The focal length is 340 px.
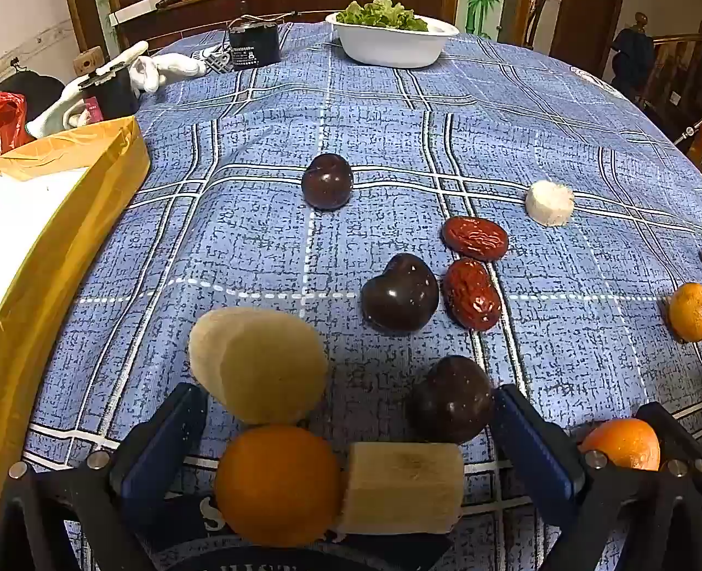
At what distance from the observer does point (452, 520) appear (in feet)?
0.22

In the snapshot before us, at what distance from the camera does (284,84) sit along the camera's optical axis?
26.3cm

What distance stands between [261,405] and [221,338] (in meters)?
0.02

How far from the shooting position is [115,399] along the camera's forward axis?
9.5 centimetres

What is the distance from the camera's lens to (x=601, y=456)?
60 mm

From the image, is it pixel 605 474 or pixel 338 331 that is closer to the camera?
pixel 605 474

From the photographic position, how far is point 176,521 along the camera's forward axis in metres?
0.08

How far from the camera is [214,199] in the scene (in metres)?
0.17

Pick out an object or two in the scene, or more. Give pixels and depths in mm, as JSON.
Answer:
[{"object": "black box", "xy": [254, 46], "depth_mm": 292}, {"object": "dark plum", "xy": [454, 399], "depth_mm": 90}, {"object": "blue checked tablecloth", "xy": [377, 128], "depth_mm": 202}, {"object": "tangerine", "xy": [277, 484], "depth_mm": 67}]

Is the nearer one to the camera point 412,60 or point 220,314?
point 220,314

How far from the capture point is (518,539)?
0.254 feet

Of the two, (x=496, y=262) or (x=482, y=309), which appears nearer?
(x=482, y=309)

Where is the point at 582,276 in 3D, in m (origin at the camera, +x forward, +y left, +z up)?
(0.143, -0.119, 0.005)

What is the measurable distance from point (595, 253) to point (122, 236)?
0.870ft

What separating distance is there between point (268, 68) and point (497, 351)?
0.34 meters

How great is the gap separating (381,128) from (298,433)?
188mm

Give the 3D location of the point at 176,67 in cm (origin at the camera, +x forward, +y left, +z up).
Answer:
(26.2, 18.1, 22.7)

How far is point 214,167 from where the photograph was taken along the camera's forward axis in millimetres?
189
